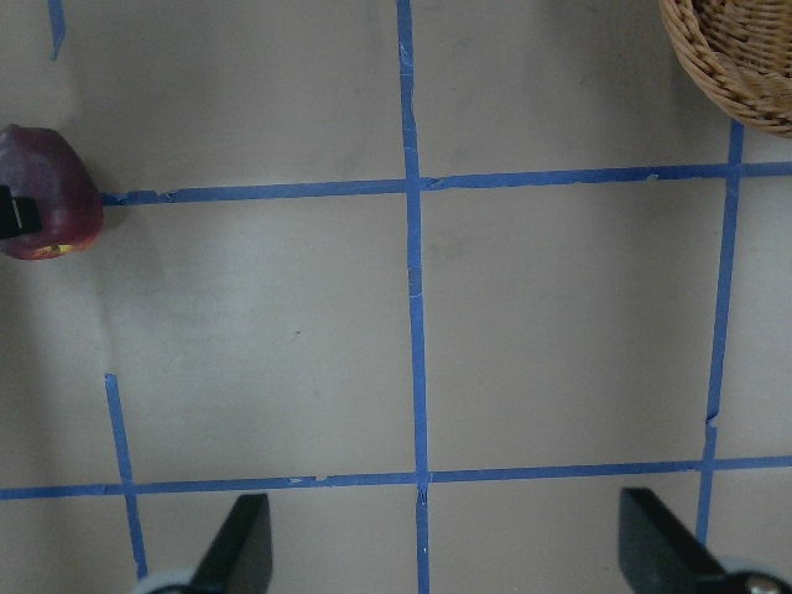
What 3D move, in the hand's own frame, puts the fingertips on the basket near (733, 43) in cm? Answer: right 21.5cm, up 20.9cm and forward 24.5cm
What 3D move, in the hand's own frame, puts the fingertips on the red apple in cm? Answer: left 24.5cm, up 12.1cm and forward 22.5cm
